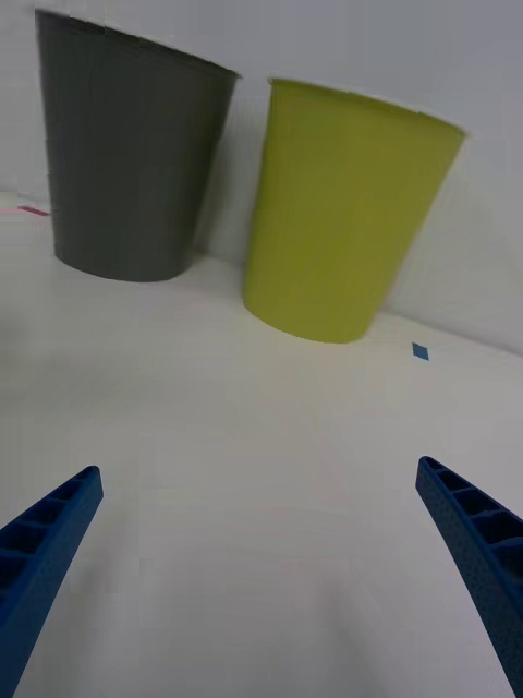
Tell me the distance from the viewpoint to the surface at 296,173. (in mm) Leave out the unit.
389
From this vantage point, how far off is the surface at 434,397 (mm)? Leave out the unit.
421
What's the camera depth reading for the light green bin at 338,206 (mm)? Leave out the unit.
388
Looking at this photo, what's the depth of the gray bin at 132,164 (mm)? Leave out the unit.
410
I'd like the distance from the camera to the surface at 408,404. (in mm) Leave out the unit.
395
